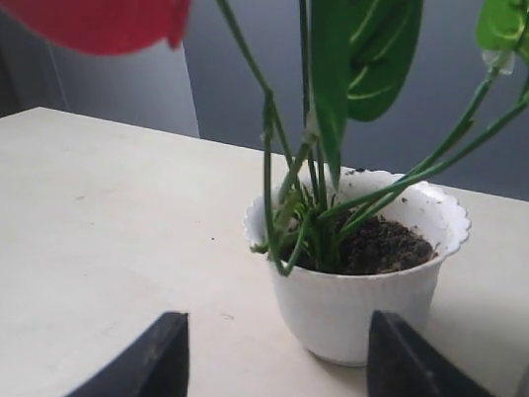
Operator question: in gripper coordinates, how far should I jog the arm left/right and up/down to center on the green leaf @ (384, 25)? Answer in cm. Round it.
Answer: right: 3 centimeters, then up: 7 centimeters
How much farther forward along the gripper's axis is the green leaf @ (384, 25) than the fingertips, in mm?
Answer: about 53 millimeters
